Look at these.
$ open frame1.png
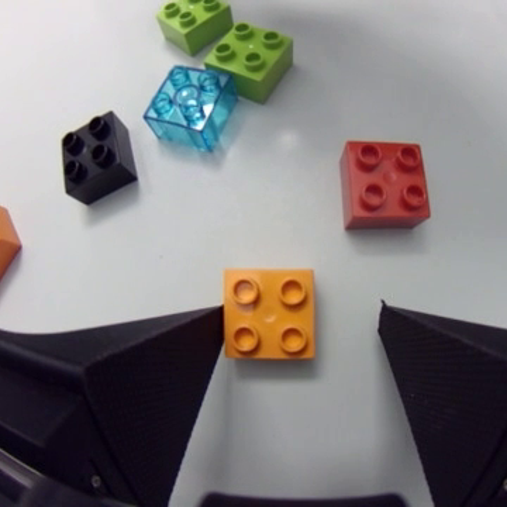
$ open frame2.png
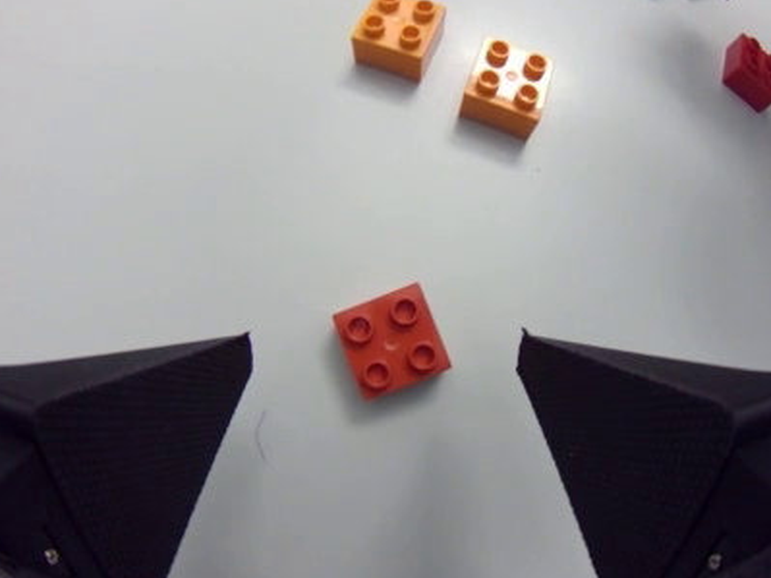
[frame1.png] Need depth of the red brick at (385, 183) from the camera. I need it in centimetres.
About 11.8 centimeters
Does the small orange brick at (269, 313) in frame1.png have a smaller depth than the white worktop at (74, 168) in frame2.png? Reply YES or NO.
YES
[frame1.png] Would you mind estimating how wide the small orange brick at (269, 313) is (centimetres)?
About 3.0 centimeters
